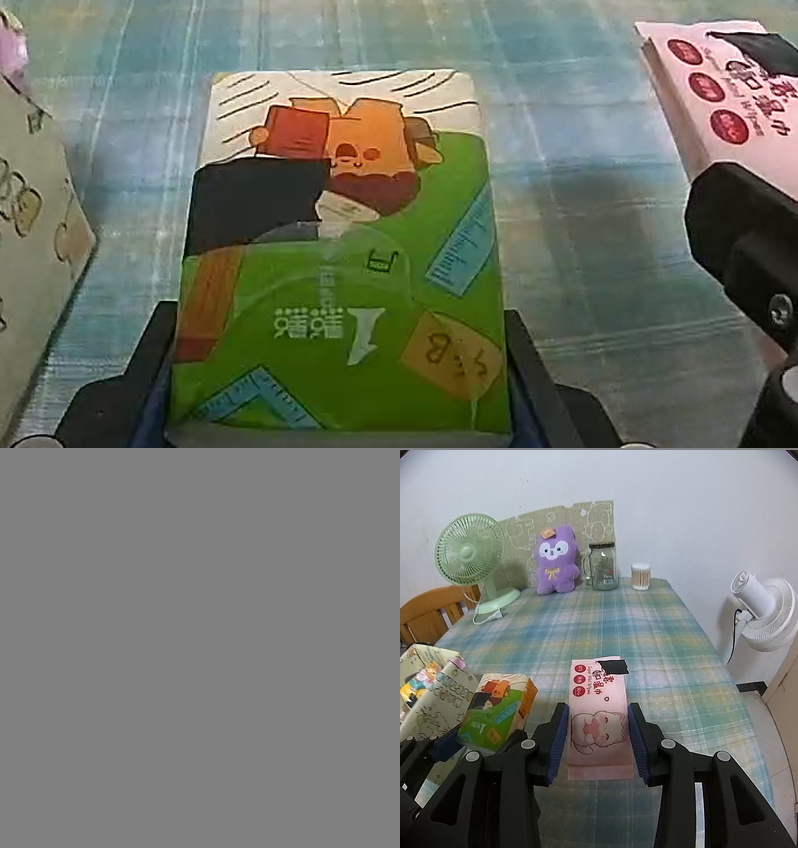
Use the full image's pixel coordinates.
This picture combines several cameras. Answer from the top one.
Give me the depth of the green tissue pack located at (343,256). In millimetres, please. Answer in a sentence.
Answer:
The green tissue pack located at (343,256) has a depth from the camera of 107 mm.
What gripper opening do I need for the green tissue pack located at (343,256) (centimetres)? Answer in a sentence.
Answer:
The width across the green tissue pack located at (343,256) works out to 4.9 cm.
